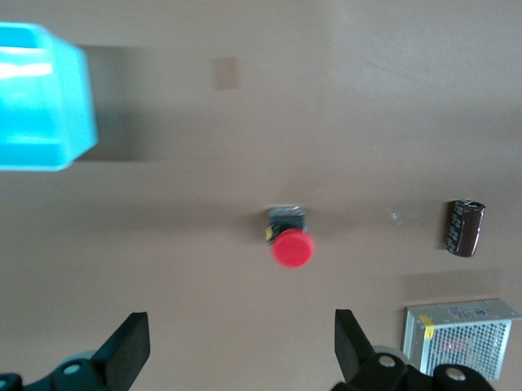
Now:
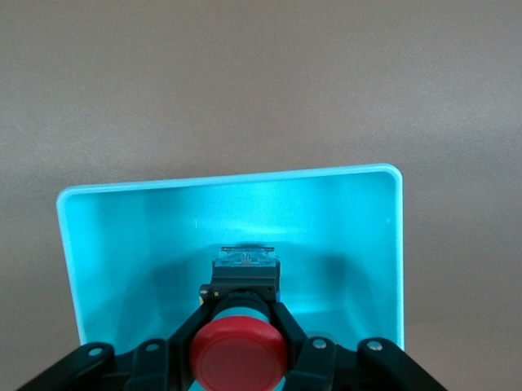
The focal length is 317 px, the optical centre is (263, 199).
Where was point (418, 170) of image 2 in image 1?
[133, 52]
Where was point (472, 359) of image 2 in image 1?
[181, 187]
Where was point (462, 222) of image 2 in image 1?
[167, 92]
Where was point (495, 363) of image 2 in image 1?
[195, 191]
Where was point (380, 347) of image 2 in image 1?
on the gripper
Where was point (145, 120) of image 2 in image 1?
out of view
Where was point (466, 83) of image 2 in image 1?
out of view
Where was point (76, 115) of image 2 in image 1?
out of view
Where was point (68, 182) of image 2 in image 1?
out of view
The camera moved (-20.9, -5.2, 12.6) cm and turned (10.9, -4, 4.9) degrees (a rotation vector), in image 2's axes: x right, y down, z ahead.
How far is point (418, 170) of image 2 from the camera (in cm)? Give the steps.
In image 1: (133, 52)
Lens distortion: small
With the camera's turn undone = (133, 52) rotated by (-10.9, 4, -4.9) degrees = (157, 132)
Disparity in x = 157 - 418 = -261 px
Pixels from centre = 157 - 263 = -106 px
Depth = (focal length * move right - pixels from centre * move ahead) / disparity = (317 * (-20.9) - (-106) * 12.6) / (-261) = (-6625.3 - (-1335.6)) / (-261) = -5289.7 / (-261) = 20.3 cm
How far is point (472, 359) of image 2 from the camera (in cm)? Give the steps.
In image 1: (181, 187)
Lens distortion: small
With the camera's turn undone = (181, 187) rotated by (-10.9, 4, -4.9) degrees = (205, 253)
Disparity in x = 205 - 472 = -267 px
Pixels from centre = 205 - 263 = -58 px
Depth = (focal length * move right - pixels from centre * move ahead) / disparity = (317 * (-20.9) - (-58) * 12.6) / (-267) = (-6625.3 - (-730.8)) / (-267) = -5894.5 / (-267) = 22.1 cm
